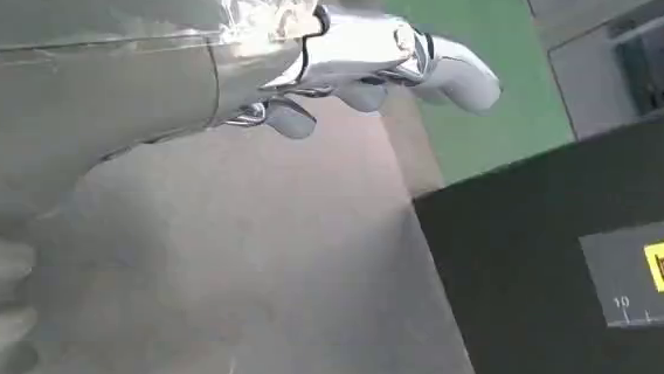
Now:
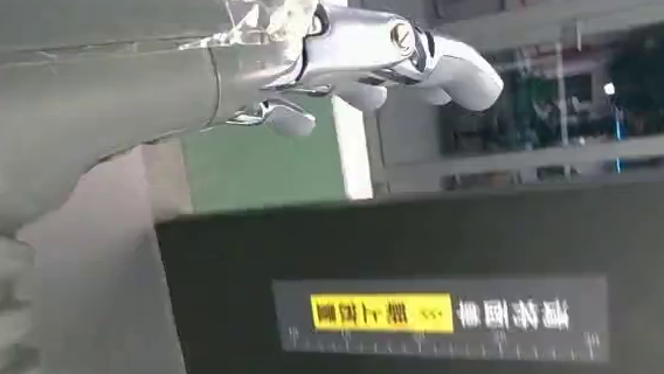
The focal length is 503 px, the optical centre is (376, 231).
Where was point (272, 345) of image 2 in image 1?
[594, 323]
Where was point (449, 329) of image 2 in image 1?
out of view
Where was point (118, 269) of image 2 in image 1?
[385, 254]
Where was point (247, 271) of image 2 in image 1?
[540, 232]
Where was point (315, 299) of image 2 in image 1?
[652, 251]
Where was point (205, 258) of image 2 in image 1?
[479, 228]
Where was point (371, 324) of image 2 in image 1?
out of view
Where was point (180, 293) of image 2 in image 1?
[453, 277]
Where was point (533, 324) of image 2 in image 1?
out of view
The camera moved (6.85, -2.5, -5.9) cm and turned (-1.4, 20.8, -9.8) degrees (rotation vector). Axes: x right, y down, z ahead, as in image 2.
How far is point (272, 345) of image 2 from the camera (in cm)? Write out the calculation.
Same point in image 1: (594, 323)
Lens distortion: small
Without the rotation = (594, 323) rotated by (1.4, -20.8, 9.8) degrees = (384, 322)
Parallax in x = 384 - 272 = 112 px
Pixels from centre = 384 - 376 = 8 px
Depth = (focal length * move right - pixels from centre * move ahead) / parallax = (503 * 6.85 - 8 * (-5.9)) / 112 = (3445.55 - (-47.2)) / 112 = 3492.75 / 112 = 31.2 cm
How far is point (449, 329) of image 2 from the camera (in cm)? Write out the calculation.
Same point in image 1: out of view, so can't triangulate
Estimated depth ≈ 27.0 cm
